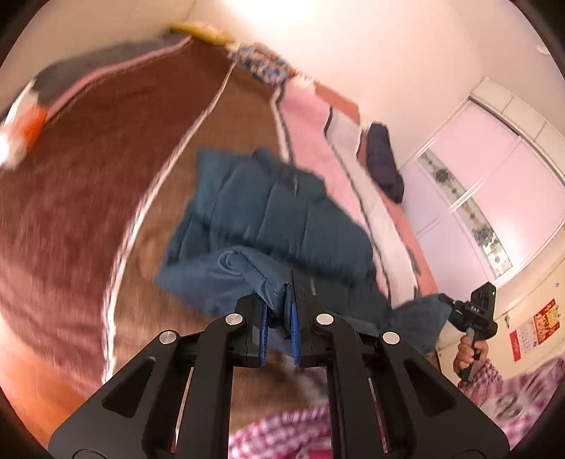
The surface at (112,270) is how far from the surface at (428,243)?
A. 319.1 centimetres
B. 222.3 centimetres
B
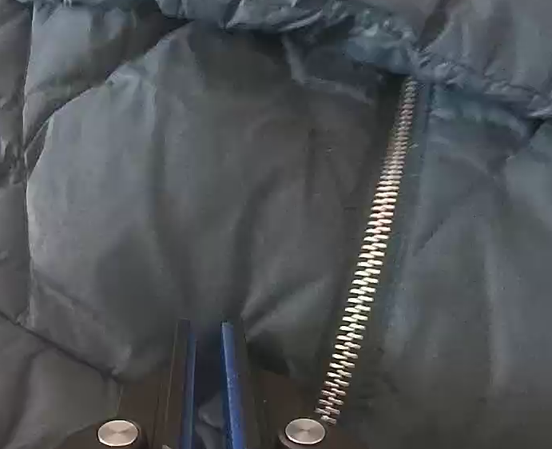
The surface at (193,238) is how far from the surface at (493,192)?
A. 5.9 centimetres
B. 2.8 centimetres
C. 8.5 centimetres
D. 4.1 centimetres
C
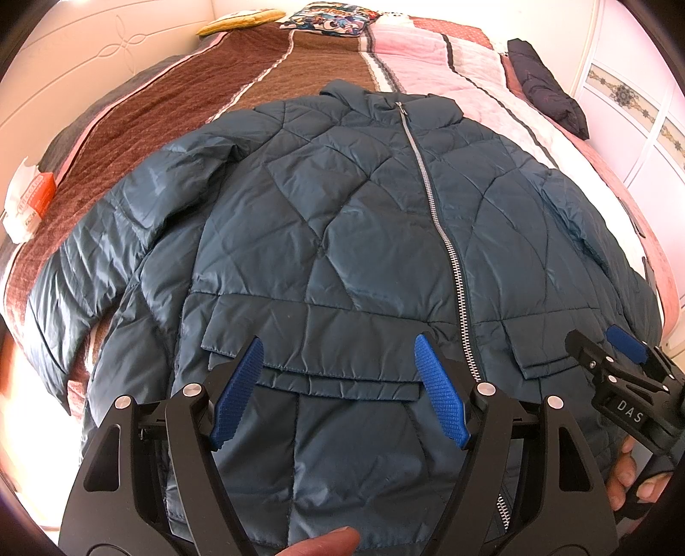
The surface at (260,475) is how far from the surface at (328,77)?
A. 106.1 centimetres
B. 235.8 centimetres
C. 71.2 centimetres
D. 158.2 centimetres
C
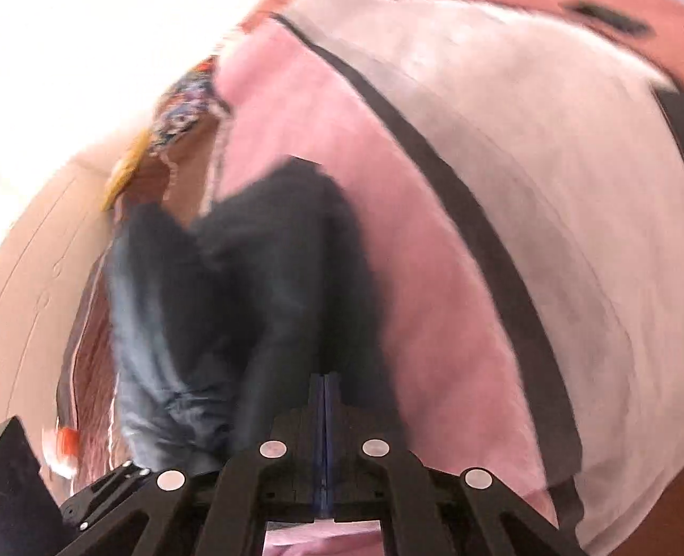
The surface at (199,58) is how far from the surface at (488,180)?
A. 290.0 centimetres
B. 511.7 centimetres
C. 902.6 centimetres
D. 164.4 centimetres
D
